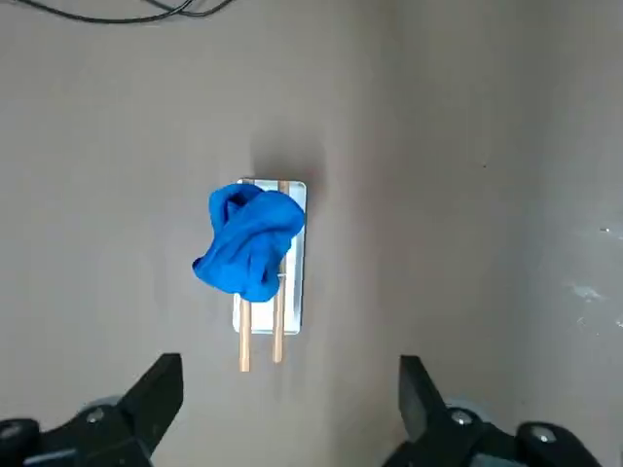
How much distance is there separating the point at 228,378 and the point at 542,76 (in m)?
0.676

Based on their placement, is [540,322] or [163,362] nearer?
[163,362]

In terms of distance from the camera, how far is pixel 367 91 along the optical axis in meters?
0.559

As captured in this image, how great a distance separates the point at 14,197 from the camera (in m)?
0.575

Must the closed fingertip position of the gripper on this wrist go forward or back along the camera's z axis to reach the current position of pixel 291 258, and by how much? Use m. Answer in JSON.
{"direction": "forward", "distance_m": 0.428}

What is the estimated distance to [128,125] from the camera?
0.563 m

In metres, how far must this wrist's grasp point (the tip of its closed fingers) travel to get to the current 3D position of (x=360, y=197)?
0.446

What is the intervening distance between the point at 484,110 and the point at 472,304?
300 mm

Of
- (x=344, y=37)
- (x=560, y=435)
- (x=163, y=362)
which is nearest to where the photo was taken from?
(x=560, y=435)

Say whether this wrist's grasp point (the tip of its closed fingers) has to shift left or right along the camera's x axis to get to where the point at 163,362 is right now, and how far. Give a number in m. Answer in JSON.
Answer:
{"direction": "left", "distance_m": 0.044}

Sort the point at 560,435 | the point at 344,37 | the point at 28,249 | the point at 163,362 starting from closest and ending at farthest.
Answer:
the point at 560,435 → the point at 163,362 → the point at 344,37 → the point at 28,249

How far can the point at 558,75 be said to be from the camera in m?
0.556

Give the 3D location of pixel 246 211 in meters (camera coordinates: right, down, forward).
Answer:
(-0.072, -0.030, 0.413)

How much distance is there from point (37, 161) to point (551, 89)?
2.566ft

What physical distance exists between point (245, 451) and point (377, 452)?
0.222m

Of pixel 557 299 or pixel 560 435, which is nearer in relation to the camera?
pixel 560 435

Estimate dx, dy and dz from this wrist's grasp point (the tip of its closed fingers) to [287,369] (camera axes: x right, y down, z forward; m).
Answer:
(-0.033, 0.162, 0.459)

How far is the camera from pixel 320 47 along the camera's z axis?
0.550 m

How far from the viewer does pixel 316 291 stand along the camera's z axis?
1.963 ft

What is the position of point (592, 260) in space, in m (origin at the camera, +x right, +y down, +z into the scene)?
(0.442, 0.034, 0.593)

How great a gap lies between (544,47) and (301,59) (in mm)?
359

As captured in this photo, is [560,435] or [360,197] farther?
[360,197]

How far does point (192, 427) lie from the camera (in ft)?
2.054

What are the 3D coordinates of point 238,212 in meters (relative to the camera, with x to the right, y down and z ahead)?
(-0.081, -0.029, 0.412)

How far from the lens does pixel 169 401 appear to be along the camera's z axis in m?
0.130

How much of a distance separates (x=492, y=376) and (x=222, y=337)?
44.6cm

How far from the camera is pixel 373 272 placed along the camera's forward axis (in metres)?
0.595
